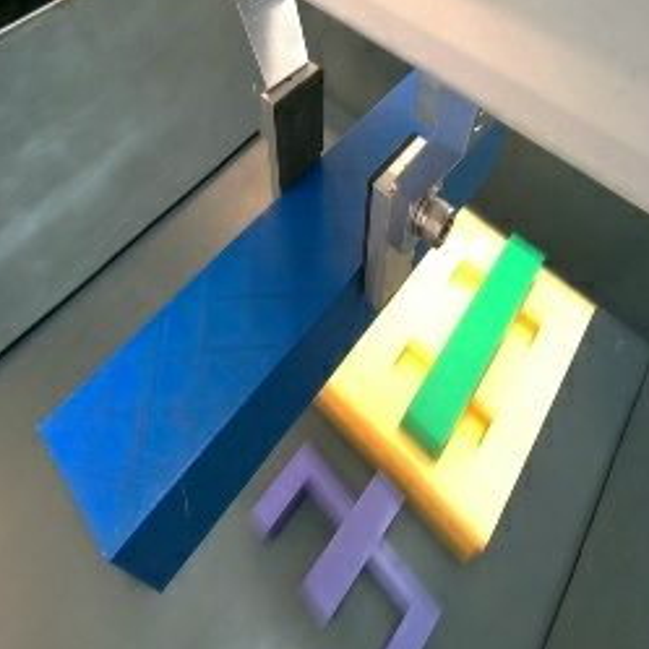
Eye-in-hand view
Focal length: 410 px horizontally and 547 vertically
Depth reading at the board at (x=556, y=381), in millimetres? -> 388 millimetres.
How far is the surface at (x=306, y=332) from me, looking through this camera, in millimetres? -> 129 millimetres.
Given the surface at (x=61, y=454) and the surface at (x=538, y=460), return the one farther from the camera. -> The surface at (x=538, y=460).
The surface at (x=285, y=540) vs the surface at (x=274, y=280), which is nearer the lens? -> The surface at (x=274, y=280).
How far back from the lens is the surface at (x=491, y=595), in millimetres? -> 362 millimetres.
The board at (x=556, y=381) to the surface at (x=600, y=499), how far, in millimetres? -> 96 millimetres.
